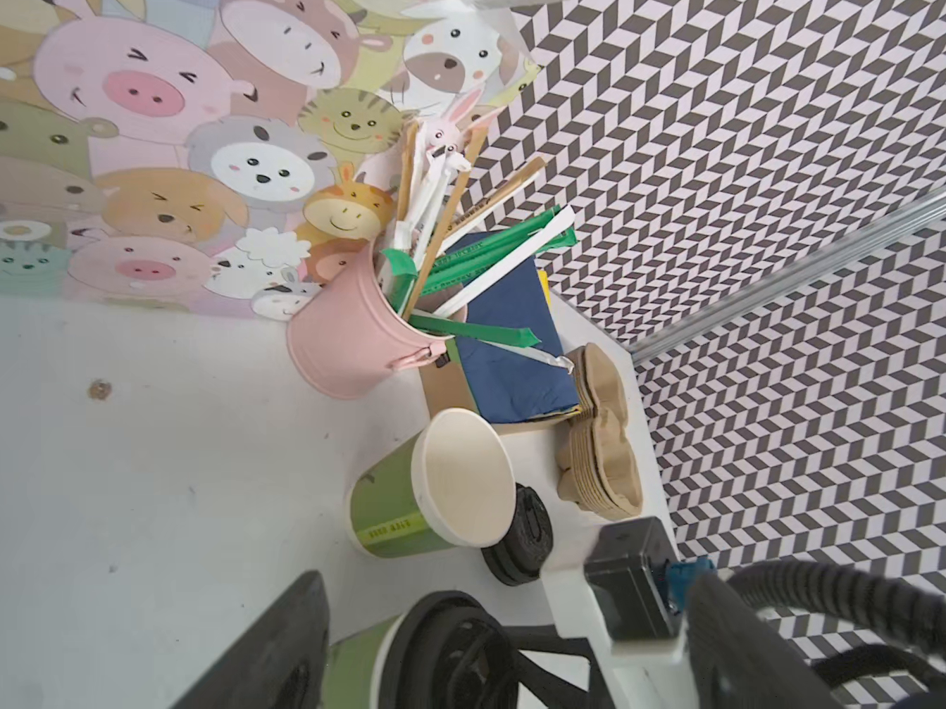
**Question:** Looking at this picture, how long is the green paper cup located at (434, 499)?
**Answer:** 4.8 inches

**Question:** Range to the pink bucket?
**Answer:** 13.8 inches

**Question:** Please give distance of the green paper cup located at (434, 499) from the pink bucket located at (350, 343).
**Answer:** 4.8 inches

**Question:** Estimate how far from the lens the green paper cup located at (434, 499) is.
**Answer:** 11.8 inches

